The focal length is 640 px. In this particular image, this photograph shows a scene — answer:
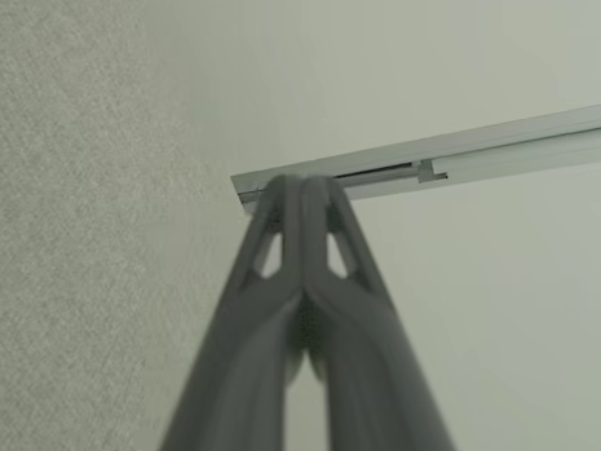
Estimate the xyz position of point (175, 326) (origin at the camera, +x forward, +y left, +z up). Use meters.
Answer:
(0.321, 0.061, -0.049)

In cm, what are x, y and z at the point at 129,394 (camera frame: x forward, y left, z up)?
(27.6, 7.1, -7.0)

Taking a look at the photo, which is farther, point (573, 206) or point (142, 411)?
point (573, 206)

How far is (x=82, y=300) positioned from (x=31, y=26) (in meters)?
0.11

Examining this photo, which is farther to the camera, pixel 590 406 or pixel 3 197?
pixel 590 406

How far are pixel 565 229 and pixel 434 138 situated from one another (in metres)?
0.19

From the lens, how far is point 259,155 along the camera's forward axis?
2.581 feet

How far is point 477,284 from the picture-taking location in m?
0.80

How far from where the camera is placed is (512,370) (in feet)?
2.62

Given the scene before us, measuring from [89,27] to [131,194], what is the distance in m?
0.08

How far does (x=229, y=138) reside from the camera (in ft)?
2.54

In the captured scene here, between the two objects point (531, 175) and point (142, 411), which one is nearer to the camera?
point (142, 411)

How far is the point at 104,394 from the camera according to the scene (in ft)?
0.85

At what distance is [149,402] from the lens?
28.8 centimetres

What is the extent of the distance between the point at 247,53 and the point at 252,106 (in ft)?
0.22

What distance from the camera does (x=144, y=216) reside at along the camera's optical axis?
0.31 metres

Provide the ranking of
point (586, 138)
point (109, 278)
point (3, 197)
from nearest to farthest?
point (3, 197), point (109, 278), point (586, 138)

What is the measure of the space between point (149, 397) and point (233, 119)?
1.692ft

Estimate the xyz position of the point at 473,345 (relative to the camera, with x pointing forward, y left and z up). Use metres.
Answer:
(0.816, -0.220, -0.150)

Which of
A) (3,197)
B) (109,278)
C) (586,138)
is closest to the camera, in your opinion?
(3,197)

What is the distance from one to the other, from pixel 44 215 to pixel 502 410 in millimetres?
708

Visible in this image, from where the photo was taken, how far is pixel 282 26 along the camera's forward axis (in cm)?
69.1

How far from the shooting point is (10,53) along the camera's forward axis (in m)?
0.23
